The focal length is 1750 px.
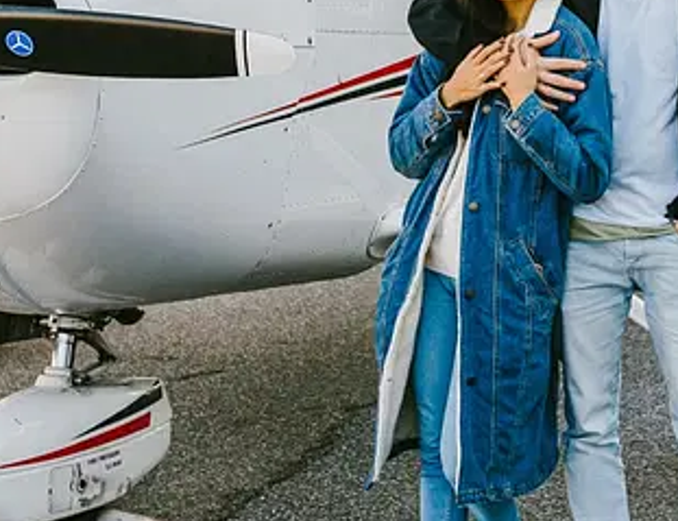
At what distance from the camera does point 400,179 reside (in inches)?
201

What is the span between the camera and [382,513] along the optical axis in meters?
4.60

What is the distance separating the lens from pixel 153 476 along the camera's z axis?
497cm

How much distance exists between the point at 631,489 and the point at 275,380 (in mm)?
1548

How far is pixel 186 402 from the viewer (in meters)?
5.67

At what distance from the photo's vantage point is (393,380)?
11.4 ft

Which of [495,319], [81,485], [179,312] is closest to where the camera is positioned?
[495,319]

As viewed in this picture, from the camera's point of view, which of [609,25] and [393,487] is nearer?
[609,25]

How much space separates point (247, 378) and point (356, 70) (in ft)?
4.96

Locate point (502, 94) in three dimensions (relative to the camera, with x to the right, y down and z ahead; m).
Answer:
(0.32, -0.32, 3.40)

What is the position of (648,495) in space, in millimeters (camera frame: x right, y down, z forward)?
(832, 633, 4692)

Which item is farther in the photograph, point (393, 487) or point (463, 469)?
point (393, 487)

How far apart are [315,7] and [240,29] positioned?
16.0 inches

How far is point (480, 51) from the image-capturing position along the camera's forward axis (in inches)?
132

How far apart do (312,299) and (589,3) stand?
3.64 meters

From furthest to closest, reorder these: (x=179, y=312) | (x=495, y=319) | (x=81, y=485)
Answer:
(x=179, y=312)
(x=81, y=485)
(x=495, y=319)

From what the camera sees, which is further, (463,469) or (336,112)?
(336,112)

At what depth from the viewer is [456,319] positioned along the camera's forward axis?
3478 mm

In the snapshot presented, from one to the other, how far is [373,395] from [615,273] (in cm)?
230

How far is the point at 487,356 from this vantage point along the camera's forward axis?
3.42 metres

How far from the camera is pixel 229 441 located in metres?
5.26

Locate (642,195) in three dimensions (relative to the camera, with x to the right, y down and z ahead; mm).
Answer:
(604, -130, 3468)

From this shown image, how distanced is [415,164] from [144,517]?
1.46 meters
